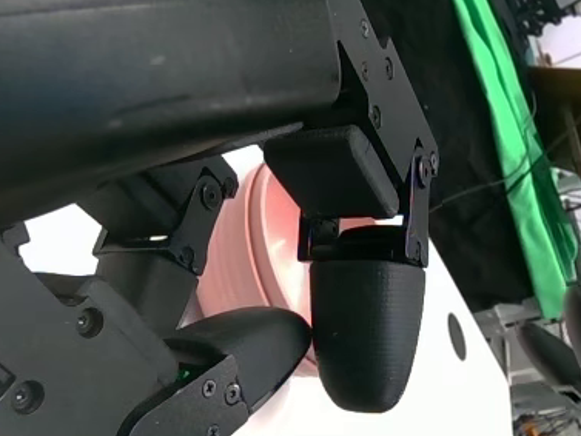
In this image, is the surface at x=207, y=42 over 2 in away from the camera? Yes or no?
yes

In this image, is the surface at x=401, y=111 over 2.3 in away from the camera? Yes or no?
yes

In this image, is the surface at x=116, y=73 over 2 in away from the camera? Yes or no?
yes

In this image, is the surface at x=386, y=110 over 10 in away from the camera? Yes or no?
no

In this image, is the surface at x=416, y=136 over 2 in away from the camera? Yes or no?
yes

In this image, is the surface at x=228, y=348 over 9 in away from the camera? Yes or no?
no

